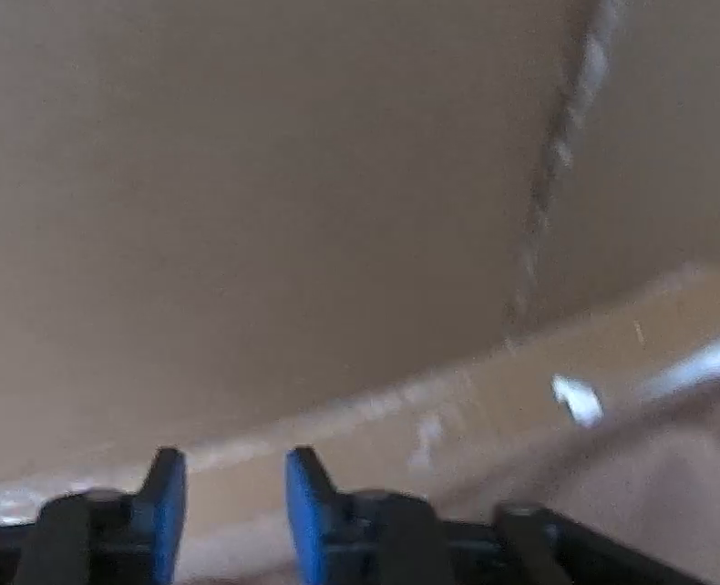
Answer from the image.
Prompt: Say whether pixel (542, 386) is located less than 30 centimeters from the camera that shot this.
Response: yes

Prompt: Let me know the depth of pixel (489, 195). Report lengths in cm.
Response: Estimated at 15.7 centimeters.

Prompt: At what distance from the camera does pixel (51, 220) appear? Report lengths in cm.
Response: Depth: 11.9 centimeters.

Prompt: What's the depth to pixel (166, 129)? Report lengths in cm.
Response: Approximately 11.4 centimeters.

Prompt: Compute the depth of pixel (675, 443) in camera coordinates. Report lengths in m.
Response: About 0.191 meters from the camera.

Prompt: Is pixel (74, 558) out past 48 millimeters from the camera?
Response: yes

